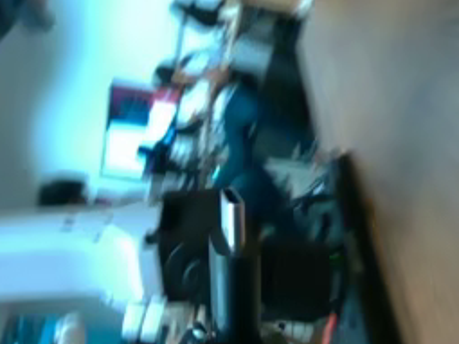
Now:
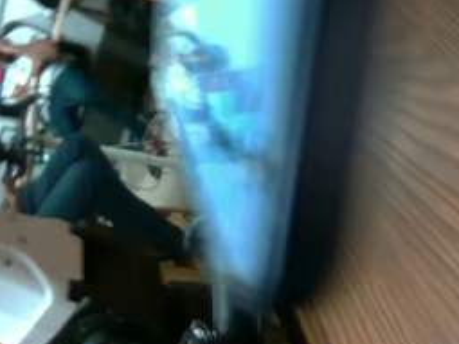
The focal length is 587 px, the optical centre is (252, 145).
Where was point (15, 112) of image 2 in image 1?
[190, 134]
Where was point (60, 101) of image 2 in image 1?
[232, 123]
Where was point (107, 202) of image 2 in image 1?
[269, 211]
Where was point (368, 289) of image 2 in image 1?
[431, 233]
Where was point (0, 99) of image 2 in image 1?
[176, 125]
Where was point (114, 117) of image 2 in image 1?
[286, 133]
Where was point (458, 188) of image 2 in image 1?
out of view
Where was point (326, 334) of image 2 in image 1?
[401, 280]
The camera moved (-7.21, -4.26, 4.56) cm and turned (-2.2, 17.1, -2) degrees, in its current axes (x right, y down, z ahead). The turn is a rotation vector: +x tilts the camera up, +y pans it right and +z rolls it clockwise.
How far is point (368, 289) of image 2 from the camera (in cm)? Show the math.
Match in image 1: (431, 233)
Lens distortion: small
Corrected for the turn = (431, 233) rotated by (2.2, -17.1, 2) degrees = (248, 210)
Shift in x = 248 − 368 = -120 px
Pixels from centre = 248 − 252 = -4 px
Depth = (focal length × move right − pixels from centre × move ahead) / shift = (587 × (-7.21) − (-4) × 4.56) / (-120) = (-4232.27 − (-18.24)) / (-120) = -4214.03 / (-120) = 35.1 cm
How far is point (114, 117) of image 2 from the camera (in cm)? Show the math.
Match in image 1: (286, 133)
Lens distortion: small
Corrected for the turn = (286, 133) rotated by (2.2, -17.1, 2) degrees = (109, 108)
Shift in y = 108 − 117 = -9 px, too small to triangulate
Estimated depth ≈ 346.2 cm
